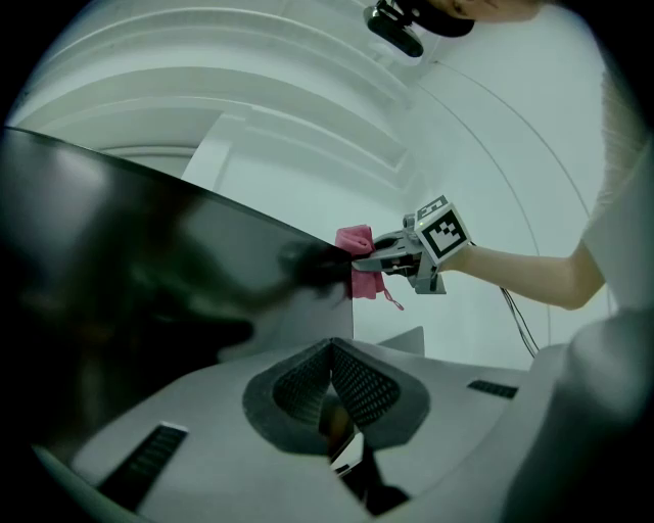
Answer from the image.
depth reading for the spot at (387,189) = 716 mm
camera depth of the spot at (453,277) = 601 mm
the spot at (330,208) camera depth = 488 mm
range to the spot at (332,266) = 210 mm
